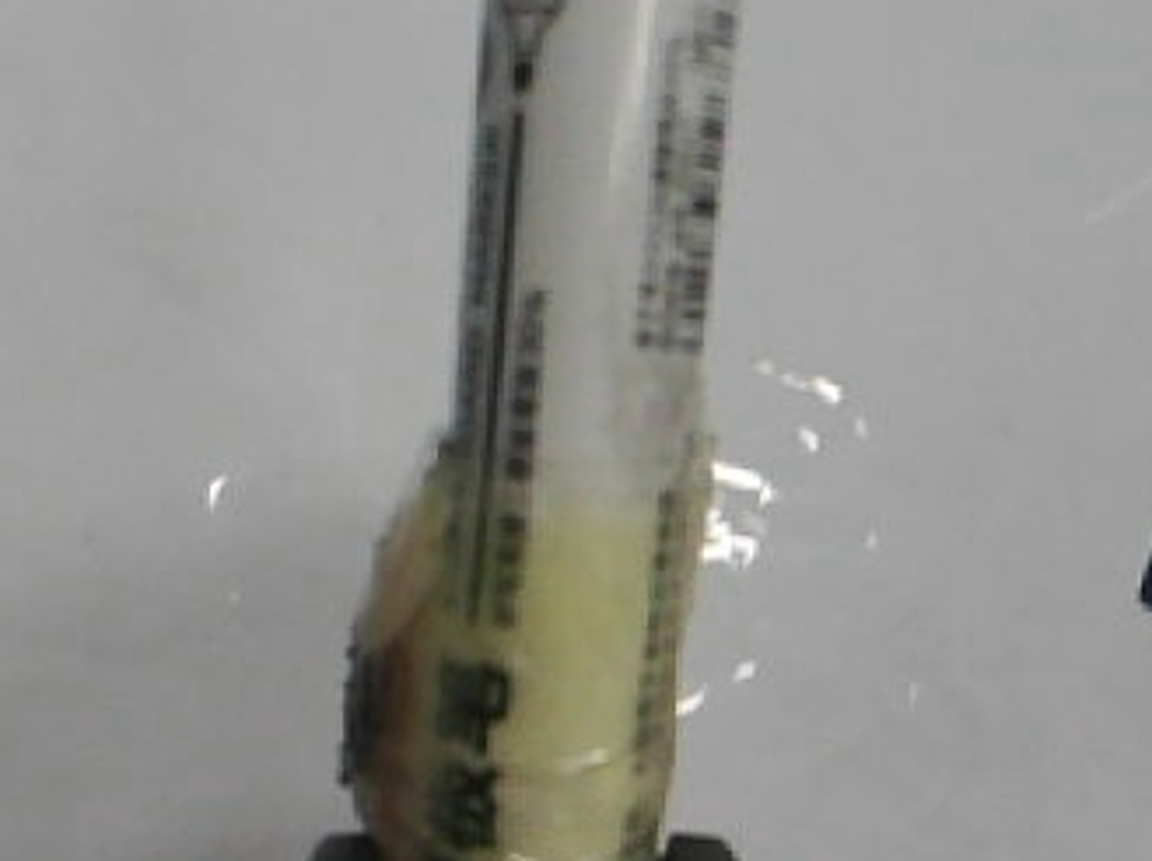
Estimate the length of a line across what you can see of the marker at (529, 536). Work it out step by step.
True size ≈ 2.0 cm
Edges: (398, 519), (696, 558)
Size in pixels = sqrt((696 - 398)^2 + (558 - 519)^2) = 301 px
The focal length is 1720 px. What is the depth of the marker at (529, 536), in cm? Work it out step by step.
Distance from the camera = focal length * true size / size in pixels = 1720 * 2.0 / 301 = 11.4 cm
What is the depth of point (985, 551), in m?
0.207
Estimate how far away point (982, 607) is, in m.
0.207
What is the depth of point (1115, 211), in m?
0.209
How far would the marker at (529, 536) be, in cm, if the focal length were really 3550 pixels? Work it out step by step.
Distance from the camera = focal length * true size / size in pixels = 3550 * 2.0 / 301 = 23.6 cm
